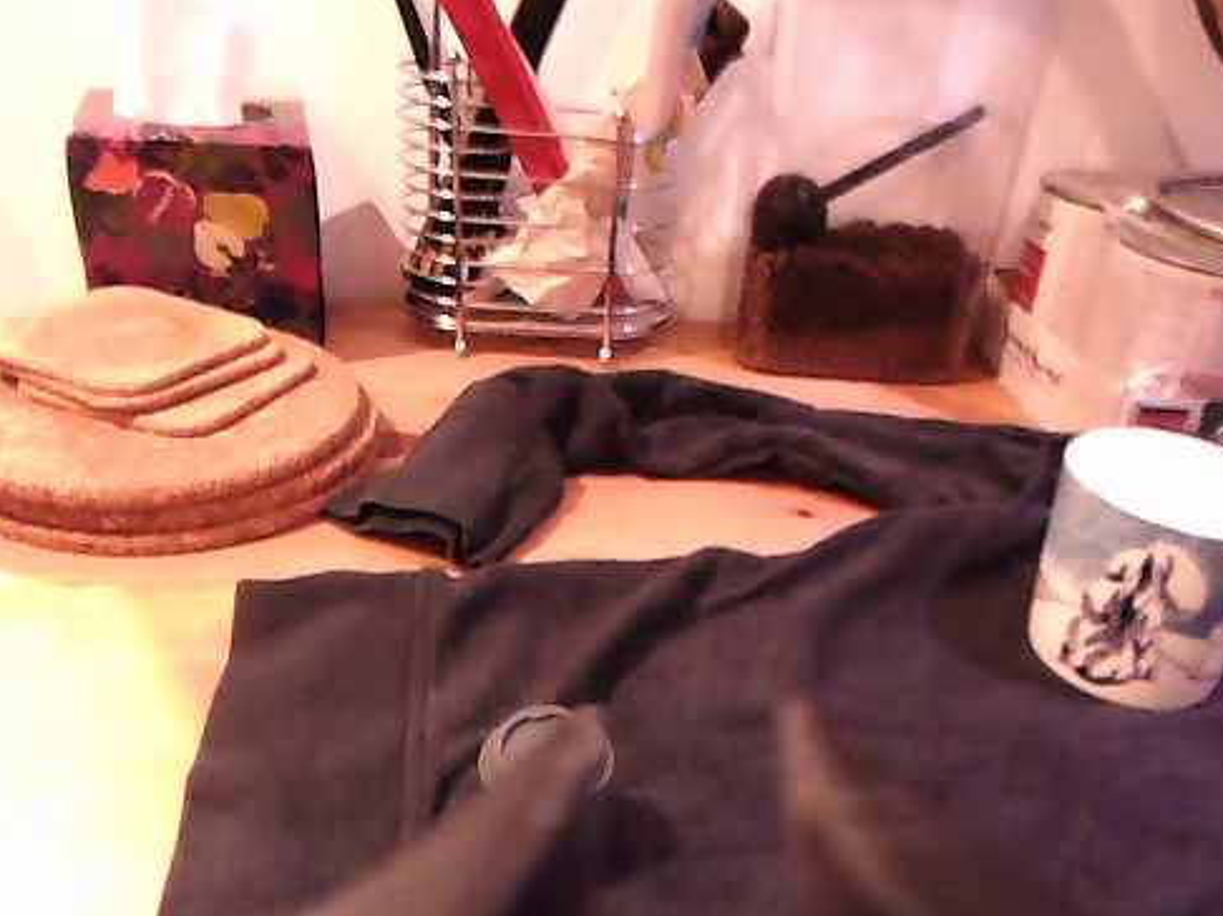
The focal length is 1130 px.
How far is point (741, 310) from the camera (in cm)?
69.1
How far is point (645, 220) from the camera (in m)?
0.675
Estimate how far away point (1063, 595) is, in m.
0.434
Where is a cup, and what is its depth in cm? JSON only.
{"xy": [1181, 542], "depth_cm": 39.0}
